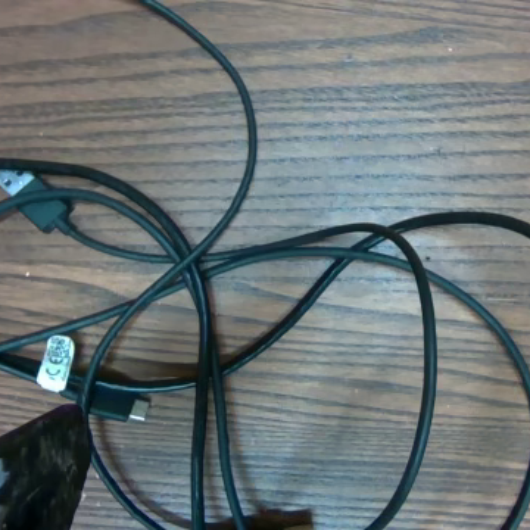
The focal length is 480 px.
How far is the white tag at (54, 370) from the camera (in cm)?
18.0
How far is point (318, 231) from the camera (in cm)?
20.4
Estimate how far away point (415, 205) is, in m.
0.209
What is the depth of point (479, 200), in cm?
21.2
